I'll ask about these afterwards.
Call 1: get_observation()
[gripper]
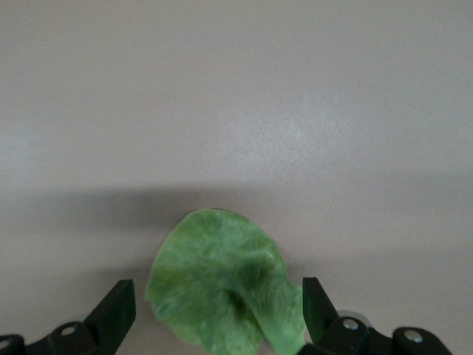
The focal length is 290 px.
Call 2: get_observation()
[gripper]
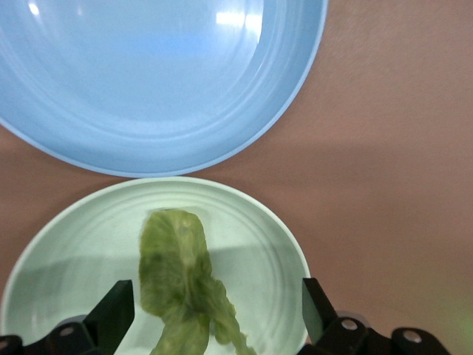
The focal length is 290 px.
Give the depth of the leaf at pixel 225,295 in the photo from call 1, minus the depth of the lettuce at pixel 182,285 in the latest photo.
3.1 centimeters.
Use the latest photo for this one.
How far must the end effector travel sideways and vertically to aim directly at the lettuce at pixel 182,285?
Left 2.5 centimeters, down 1.1 centimeters.
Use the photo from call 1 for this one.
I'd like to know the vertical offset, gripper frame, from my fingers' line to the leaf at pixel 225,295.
Down 3.4 centimeters.
